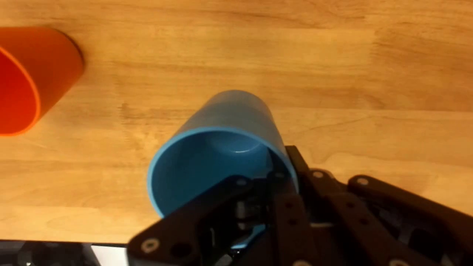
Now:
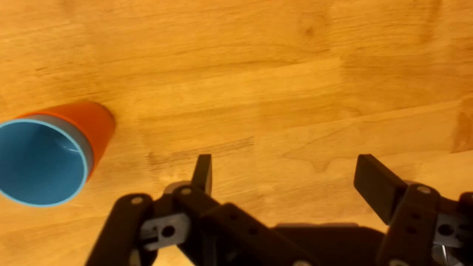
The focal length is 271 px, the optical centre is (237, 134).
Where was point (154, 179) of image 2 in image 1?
[127, 134]
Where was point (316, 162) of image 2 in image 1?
[314, 151]
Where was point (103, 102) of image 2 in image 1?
[71, 33]
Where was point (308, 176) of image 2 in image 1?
hidden
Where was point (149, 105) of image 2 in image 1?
[126, 47]
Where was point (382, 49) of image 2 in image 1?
[434, 29]
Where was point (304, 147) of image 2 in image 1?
[304, 133]
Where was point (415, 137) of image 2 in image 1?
[439, 147]
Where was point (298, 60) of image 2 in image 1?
[320, 24]
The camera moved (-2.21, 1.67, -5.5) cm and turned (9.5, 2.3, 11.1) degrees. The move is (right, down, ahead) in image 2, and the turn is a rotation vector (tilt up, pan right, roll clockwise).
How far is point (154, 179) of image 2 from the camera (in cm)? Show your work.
In image 1: (127, 134)
Lens distortion: small
With the camera's turn undone = (127, 134) rotated by (-9.5, -2.3, -11.1) degrees = (118, 203)
Shift in x = 118 - 154 = -36 px
Pixels from centre = 118 - 237 = -119 px
Depth = (focal length * move right - pixels from centre * move ahead) / shift = (271 * (-2.21) - (-119) * (-5.5)) / (-36) = (-598.91 - 654.5) / (-36) = -1253.41 / (-36) = 34.8 cm
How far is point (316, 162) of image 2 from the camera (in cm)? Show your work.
In image 1: (314, 151)
Lens distortion: small
With the camera's turn undone = (314, 151) rotated by (-9.5, -2.3, -11.1) degrees = (310, 182)
Shift in y = 182 - 162 = 20 px
Pixels from centre = 182 - 134 = 48 px
Depth = (focal length * move down - pixels from centre * move ahead) / shift = (271 * 1.67 - 48 * (-5.5)) / 20 = (452.57 - (-264)) / 20 = 716.57 / 20 = 35.8 cm
